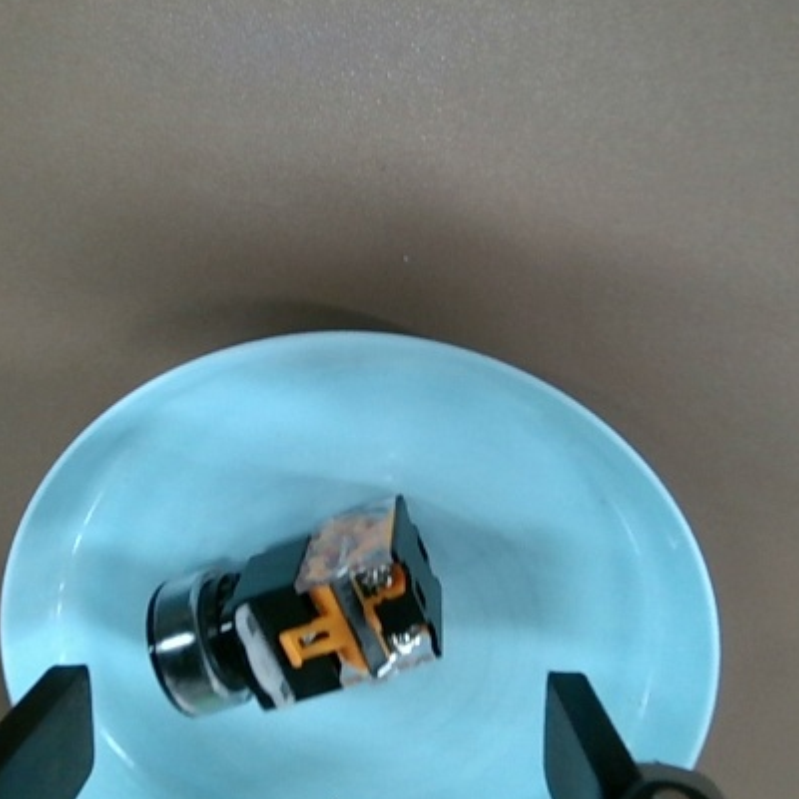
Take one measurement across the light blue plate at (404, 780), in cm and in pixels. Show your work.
True span ≈ 17.8 cm
Edges: (2, 609), (714, 609)
Apparent span = 714 − 2 = 712 px
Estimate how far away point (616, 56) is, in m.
0.17
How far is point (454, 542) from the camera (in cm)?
20.1
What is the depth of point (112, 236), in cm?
18.4
